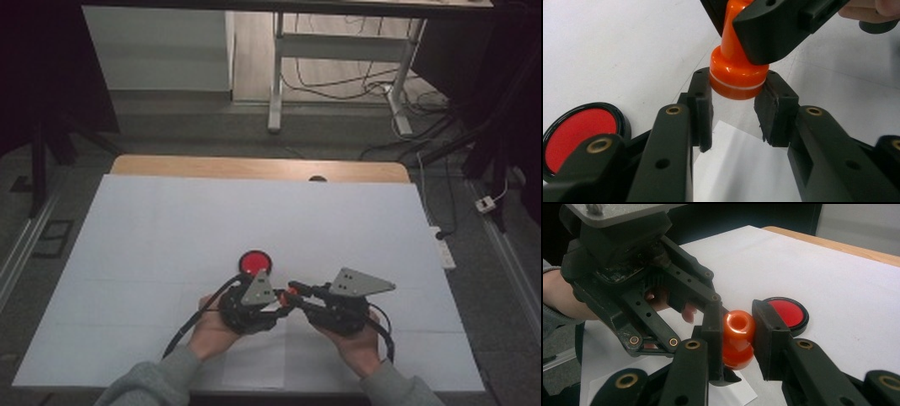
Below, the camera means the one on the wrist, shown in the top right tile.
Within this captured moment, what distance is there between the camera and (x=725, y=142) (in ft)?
0.487

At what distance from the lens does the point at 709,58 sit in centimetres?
19.9

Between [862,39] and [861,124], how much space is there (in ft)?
0.368

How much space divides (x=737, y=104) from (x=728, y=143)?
3.7 cm

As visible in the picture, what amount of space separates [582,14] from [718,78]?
278 millimetres

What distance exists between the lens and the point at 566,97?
0.599ft

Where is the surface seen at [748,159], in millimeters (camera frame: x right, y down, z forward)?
(21, 45, 140)

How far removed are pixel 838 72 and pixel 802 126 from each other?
0.459ft

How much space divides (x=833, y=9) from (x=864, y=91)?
0.119m

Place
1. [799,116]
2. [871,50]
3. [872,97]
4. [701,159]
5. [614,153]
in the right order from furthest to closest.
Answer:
[871,50], [872,97], [701,159], [799,116], [614,153]

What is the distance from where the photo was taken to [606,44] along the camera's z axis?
0.726 ft

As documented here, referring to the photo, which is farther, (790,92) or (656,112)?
(656,112)

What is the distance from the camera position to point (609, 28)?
9.39 inches

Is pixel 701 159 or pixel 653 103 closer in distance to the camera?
pixel 701 159

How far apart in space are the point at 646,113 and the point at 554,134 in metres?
0.073

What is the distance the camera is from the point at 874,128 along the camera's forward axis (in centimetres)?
14.8

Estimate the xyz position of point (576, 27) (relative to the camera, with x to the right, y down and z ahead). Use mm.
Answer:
(-195, -99, 244)

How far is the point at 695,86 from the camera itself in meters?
0.093

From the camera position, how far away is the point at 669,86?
0.182m

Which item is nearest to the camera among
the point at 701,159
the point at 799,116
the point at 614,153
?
the point at 614,153

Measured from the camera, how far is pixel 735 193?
0.128 meters

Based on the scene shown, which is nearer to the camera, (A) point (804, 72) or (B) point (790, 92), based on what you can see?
(B) point (790, 92)

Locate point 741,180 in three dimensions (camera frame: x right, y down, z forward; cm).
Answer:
(1.5, 5.8, 13.3)
